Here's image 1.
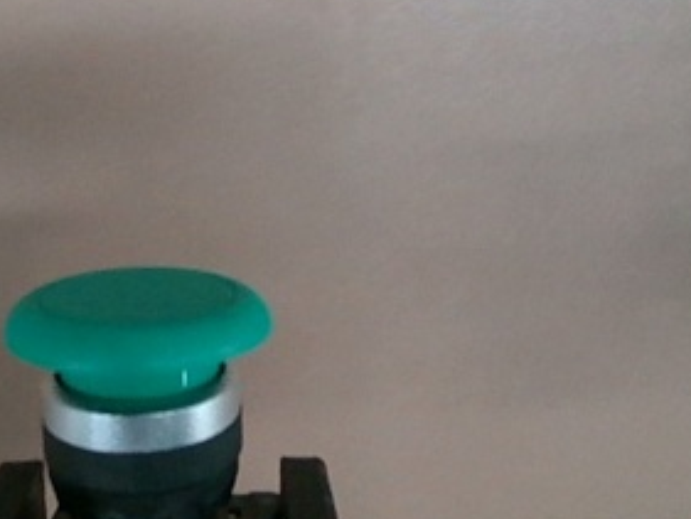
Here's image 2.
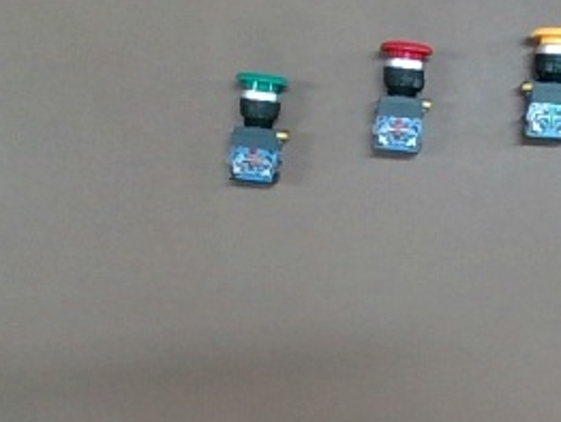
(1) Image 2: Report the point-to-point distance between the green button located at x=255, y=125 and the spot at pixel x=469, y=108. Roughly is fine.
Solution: approximately 159 millimetres
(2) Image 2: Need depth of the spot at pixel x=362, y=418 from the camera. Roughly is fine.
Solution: approximately 637 millimetres
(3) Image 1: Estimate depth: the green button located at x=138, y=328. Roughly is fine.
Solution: approximately 132 millimetres
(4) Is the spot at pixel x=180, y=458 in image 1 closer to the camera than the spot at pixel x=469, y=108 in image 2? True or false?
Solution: true
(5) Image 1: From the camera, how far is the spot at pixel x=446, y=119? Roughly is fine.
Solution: approximately 273 millimetres
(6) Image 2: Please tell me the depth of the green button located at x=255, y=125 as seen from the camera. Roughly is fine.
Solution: approximately 633 millimetres
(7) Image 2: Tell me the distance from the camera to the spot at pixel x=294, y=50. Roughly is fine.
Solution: approximately 640 millimetres
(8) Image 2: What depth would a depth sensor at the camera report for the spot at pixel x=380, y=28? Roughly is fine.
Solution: approximately 630 millimetres
